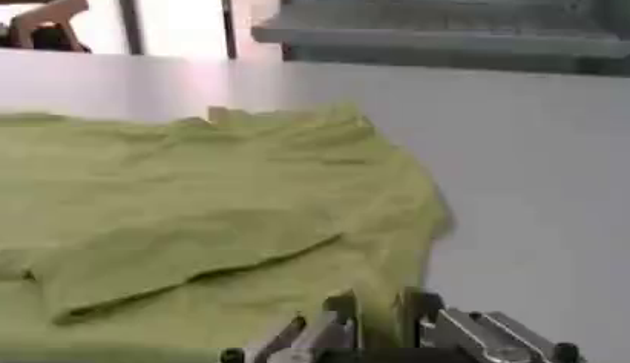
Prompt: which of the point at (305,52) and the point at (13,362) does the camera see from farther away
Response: the point at (305,52)

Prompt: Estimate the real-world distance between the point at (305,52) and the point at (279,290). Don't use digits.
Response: one hundred forty-four centimetres

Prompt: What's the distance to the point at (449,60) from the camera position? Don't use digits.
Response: one hundred fifty-four centimetres

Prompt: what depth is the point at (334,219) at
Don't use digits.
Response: thirty-five centimetres

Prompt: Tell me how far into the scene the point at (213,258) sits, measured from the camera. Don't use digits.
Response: thirty centimetres

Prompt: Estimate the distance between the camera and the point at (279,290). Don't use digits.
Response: twenty-eight centimetres

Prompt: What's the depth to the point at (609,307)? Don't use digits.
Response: twenty-six centimetres

